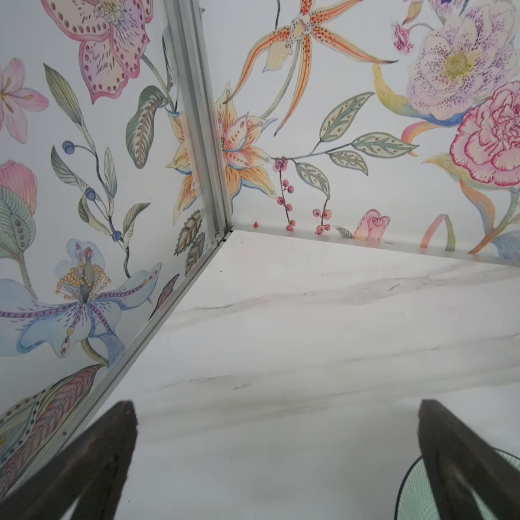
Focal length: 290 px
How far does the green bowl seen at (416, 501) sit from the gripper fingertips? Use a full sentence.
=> The Euclidean distance from the gripper fingertips to the green bowl seen at (416, 501) is 150 millimetres.
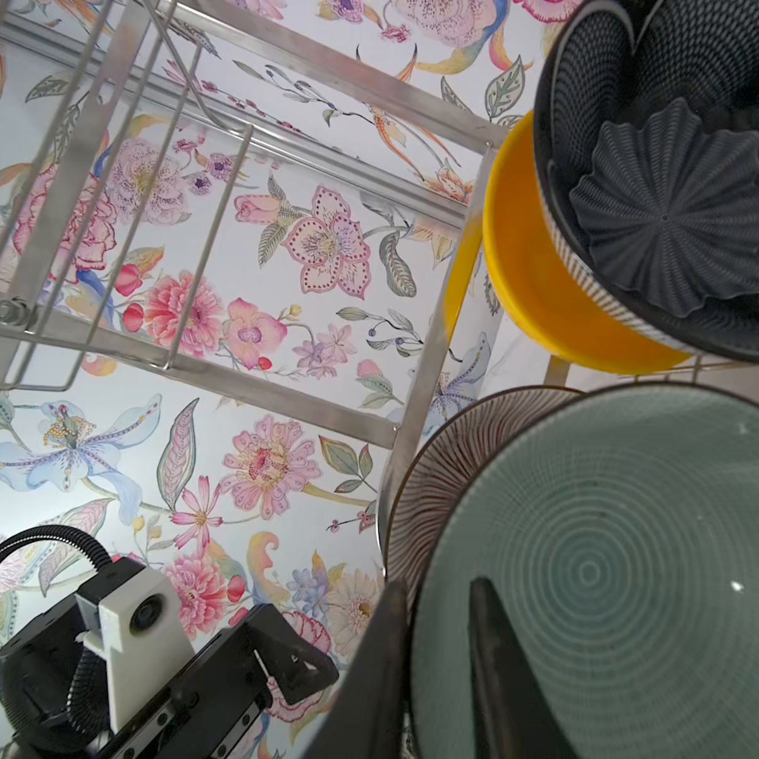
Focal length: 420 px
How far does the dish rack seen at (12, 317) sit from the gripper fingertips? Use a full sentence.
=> The Euclidean distance from the gripper fingertips to the dish rack seen at (12, 317) is 205 millimetres.
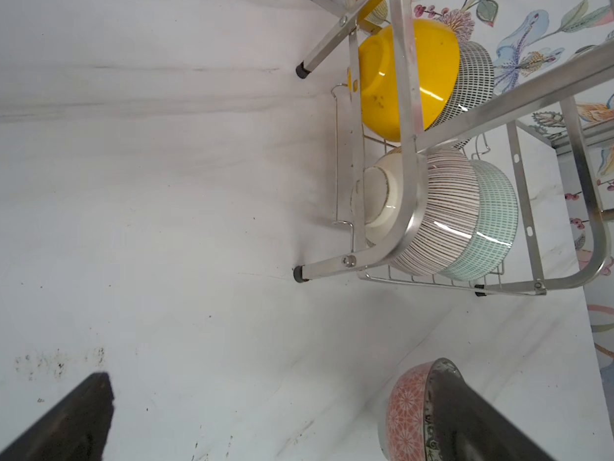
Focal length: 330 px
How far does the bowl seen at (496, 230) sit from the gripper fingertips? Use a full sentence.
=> The Euclidean distance from the gripper fingertips to the bowl seen at (496, 230) is 266 millimetres.
